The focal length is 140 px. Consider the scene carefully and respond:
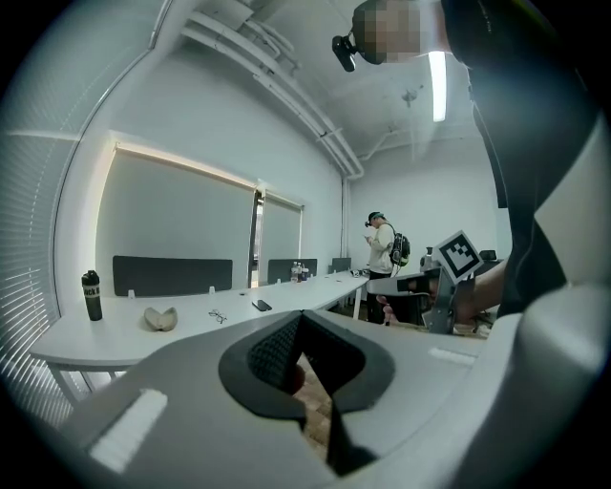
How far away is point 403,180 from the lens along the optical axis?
253.2 cm

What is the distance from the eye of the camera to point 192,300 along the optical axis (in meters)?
0.742

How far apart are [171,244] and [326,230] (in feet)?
6.751

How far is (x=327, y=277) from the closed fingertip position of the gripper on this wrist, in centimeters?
188.1

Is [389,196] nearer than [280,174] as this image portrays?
No

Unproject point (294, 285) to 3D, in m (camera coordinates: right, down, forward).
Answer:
(-0.103, 0.438, 1.429)

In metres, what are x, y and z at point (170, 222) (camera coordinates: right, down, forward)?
(-1.003, -0.150, 0.846)

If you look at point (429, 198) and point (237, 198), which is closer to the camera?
point (237, 198)

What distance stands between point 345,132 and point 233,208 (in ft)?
9.860

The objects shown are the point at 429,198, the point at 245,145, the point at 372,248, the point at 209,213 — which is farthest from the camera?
the point at 429,198

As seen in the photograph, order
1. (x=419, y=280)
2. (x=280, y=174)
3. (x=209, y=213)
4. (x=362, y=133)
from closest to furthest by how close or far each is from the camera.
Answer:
(x=419, y=280) → (x=209, y=213) → (x=280, y=174) → (x=362, y=133)

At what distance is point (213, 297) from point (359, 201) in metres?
3.148

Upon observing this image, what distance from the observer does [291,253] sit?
1.940m

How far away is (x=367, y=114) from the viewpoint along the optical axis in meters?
2.142

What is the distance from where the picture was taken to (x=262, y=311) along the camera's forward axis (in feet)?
2.471

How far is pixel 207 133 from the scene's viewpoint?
2.961 feet

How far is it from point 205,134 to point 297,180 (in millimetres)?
1192

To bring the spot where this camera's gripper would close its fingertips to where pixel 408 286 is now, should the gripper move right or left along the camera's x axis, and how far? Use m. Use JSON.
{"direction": "right", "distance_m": 0.154}

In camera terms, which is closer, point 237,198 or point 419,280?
point 419,280

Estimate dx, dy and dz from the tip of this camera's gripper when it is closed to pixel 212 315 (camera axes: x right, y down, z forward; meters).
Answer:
(-0.477, 0.322, 0.507)

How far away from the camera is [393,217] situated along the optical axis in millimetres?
2599

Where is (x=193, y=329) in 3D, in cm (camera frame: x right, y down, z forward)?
(-46.9, 37.2, 46.4)

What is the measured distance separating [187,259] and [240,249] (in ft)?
1.796

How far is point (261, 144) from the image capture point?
1.367 metres

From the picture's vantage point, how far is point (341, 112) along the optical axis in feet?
7.152

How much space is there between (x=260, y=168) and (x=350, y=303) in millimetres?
3216

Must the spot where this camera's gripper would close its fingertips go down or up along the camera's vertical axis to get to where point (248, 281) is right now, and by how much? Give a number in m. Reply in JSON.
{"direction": "down", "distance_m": 0.344}
